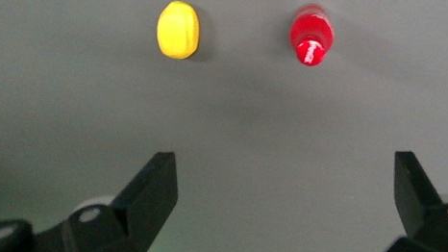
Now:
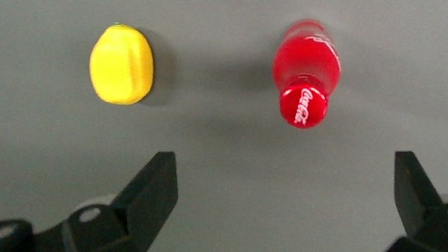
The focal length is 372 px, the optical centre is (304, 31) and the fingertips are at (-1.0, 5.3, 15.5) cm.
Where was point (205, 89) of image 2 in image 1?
[235, 51]
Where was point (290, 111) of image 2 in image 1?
[301, 55]
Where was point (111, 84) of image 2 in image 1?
[171, 42]
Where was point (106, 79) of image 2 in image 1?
[168, 39]
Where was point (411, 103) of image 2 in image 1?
[385, 68]
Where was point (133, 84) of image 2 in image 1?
[186, 43]
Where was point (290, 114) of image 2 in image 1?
[301, 57]
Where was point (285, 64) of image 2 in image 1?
[296, 30]
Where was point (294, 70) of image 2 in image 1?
[304, 33]
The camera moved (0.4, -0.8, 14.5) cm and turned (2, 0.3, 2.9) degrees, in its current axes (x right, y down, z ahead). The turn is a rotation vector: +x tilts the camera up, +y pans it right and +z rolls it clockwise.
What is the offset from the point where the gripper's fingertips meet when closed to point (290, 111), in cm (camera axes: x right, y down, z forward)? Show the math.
Same point in image 1: (301, 55)
Lens distortion: small
Without the rotation = (301, 55) rotated by (-2, -0.3, -2.9) degrees = (301, 68)
Parallax in y = 68 − 111 = -43 px
Pixels from centre = 68 − 31 = 37 px
Depth = (focal length × move down − pixels from centre × move ahead) ÷ parallax = (372 × (-0.8) − 37 × 14.5) ÷ (-43) = (-297.6 − 536.5) ÷ (-43) = -834.1 ÷ (-43) = 19.4 cm
Right of the camera = (x − centre x) × depth ÷ focal length = (290 − 304) × 19.4 ÷ 372 = -0.7 cm
Down from the camera = (y − centre y) × depth ÷ focal length = (111 − 31) × 19.4 ÷ 372 = 4.2 cm
Offset = (right, down, depth) − fingertips = (-0.7, 4.2, 19.4) − (-1.0, 5.3, 15.5) = (0.3, -1.1, 3.9) cm
Would closing now pinch that exact spot? no
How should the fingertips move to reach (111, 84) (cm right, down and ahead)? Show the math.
Same point in image 1: (171, 42)
Lens distortion: small
Without the rotation = (171, 42) rotated by (-2, -0.3, -2.9) degrees = (170, 62)
Parallax in x = 170 − 111 = 59 px
Pixels from centre = 170 − 304 = -134 px
Depth = (focal length × move right − pixels from centre × move ahead) ÷ parallax = (372 × 0.4 − (-134) × 14.5) ÷ 59 = (148.8 − (-1943)) ÷ 59 = 2091.8 ÷ 59 = 35.5 cm
Right of the camera ≈ -18.7 cm
Down from the camera ≈ 5.1 cm
Offset = (right, down, depth) − fingertips = (-18.7, 5.1, 35.5) − (-1.0, 5.3, 15.5) = (-17.7, -0.2, 20.0) cm
Would closing now pinch that exact spot? no
